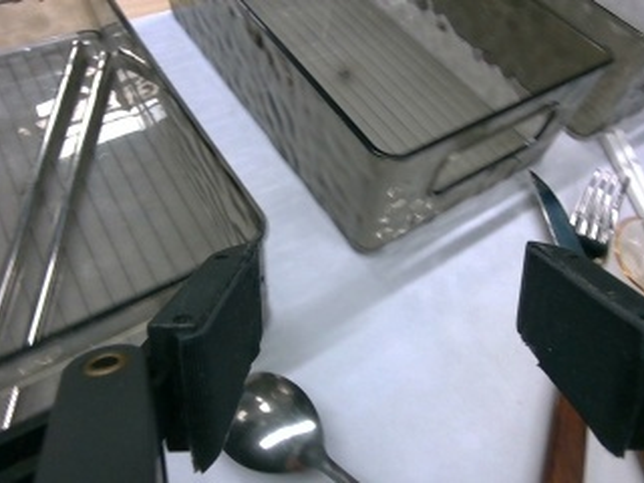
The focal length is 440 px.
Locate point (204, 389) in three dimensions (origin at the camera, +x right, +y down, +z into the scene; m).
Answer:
(-0.018, 0.023, 0.069)

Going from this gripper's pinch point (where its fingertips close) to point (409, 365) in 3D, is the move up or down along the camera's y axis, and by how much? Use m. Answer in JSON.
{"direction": "down", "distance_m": 0.050}

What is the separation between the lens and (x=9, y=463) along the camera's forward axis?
6.3 cm

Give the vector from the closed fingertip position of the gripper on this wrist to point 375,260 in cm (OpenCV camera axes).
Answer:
(1.0, 0.3, 11.8)

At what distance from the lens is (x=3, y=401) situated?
18.5 centimetres

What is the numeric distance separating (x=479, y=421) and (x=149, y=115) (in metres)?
0.251

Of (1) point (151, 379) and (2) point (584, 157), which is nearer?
(1) point (151, 379)

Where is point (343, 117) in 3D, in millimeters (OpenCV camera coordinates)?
(9, -50, 178)

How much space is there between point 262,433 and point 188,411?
0.375 ft

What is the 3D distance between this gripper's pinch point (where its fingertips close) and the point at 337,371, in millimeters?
101

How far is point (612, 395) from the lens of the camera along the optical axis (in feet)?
0.226

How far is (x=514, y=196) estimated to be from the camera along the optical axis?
0.846ft

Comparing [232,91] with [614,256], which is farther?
[232,91]

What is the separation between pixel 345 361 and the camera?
0.201 m

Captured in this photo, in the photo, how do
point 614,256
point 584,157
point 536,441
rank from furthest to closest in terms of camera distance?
point 584,157, point 614,256, point 536,441

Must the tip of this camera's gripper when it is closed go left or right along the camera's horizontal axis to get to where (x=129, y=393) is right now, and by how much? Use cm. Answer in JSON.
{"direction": "left", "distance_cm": 4.5}

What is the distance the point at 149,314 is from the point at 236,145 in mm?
161

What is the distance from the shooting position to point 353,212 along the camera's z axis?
212 mm

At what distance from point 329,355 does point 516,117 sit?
14.1cm

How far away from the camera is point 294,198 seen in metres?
0.250

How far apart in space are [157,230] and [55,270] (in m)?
0.049

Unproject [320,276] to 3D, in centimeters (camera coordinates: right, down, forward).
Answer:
(0.0, 1.8, 22.4)

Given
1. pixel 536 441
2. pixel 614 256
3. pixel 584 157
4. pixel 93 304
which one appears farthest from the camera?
pixel 584 157

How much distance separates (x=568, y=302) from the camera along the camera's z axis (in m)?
0.080

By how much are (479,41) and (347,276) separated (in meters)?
0.186

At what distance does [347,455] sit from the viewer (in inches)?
7.08
